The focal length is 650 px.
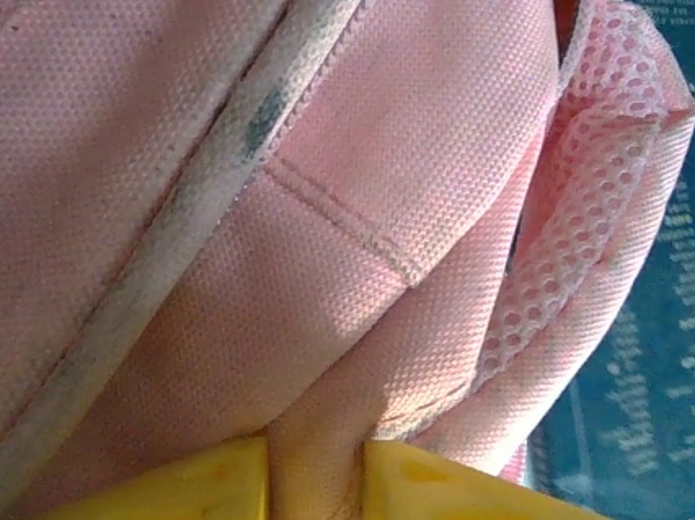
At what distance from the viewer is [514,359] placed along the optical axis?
103 millimetres

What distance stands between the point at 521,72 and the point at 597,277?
37 mm

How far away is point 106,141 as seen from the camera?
0.071 m

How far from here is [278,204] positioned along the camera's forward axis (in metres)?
0.081

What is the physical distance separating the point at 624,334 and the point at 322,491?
0.408ft

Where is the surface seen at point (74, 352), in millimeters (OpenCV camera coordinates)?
(-31, 11, 72)

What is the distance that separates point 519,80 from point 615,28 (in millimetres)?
32

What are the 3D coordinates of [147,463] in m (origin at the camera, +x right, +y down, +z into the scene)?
(-0.026, 0.027, 0.083)

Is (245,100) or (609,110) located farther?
(609,110)

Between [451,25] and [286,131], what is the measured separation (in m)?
0.026

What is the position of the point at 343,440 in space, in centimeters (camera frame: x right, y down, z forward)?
(-0.1, 2.4, 8.7)

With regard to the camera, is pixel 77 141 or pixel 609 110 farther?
pixel 609 110

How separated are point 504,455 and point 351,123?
5.7cm

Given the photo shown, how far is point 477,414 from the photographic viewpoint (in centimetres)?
9.9

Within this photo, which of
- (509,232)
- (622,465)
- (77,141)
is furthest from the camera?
(622,465)

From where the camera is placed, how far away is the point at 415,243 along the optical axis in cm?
8.5

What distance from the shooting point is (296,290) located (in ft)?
0.270

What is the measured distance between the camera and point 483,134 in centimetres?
8.5

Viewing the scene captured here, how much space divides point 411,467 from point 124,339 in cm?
3.9

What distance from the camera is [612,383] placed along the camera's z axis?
18.1 centimetres

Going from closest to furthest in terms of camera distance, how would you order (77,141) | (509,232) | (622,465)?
1. (77,141)
2. (509,232)
3. (622,465)

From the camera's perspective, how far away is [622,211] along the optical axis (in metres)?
0.106

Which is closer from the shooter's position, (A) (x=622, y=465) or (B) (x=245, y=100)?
(B) (x=245, y=100)
